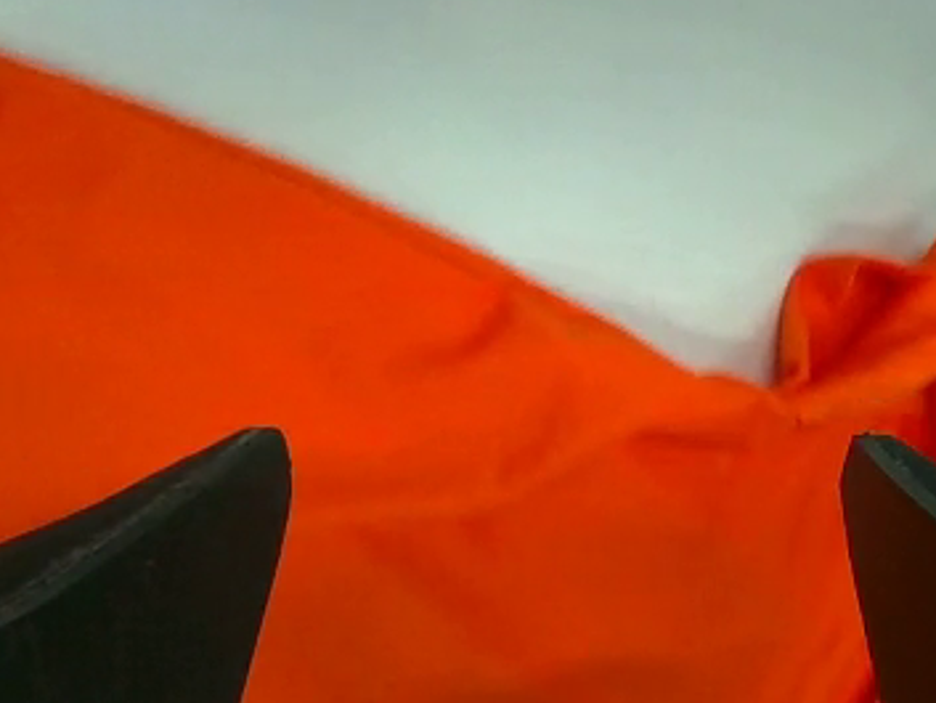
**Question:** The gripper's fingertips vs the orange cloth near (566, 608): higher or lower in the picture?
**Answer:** higher

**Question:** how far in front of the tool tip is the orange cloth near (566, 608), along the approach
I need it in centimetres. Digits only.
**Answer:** 7.8

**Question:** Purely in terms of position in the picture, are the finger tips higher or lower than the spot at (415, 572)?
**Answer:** higher

